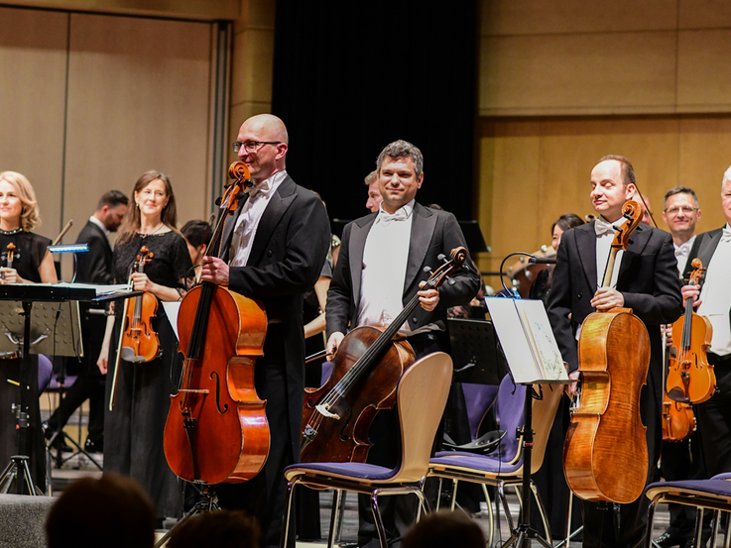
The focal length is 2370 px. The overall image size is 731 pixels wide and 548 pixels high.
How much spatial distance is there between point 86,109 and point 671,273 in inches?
420

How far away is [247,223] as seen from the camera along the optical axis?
834cm

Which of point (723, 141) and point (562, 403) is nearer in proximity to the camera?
point (562, 403)

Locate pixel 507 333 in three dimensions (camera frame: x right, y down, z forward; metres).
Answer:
(0.45, 0.19, 7.52)

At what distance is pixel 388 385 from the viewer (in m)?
8.29

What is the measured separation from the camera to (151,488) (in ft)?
35.6

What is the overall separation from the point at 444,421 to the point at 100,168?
8.66 metres

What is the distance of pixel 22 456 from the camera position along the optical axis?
389 inches

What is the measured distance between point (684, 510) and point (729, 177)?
174cm

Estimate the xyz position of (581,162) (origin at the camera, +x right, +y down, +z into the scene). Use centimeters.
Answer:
(171, -88, 1873)

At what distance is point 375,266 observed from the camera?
9314 millimetres

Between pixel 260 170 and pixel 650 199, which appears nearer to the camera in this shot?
pixel 260 170

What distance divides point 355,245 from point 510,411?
91 centimetres

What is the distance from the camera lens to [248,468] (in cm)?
747

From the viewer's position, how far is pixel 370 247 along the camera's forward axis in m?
9.42

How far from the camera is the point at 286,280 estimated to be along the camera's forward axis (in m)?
7.90

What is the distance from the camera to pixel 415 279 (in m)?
9.18

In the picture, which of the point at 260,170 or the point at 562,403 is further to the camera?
the point at 562,403

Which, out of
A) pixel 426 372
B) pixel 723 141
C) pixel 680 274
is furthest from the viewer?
pixel 723 141

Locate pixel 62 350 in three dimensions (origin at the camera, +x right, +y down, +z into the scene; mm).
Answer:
(-1340, 338, 10481)

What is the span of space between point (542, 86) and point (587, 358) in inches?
430

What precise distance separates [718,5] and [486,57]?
6.87 feet

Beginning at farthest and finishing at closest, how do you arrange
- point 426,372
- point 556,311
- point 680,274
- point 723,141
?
point 723,141 > point 680,274 > point 556,311 > point 426,372
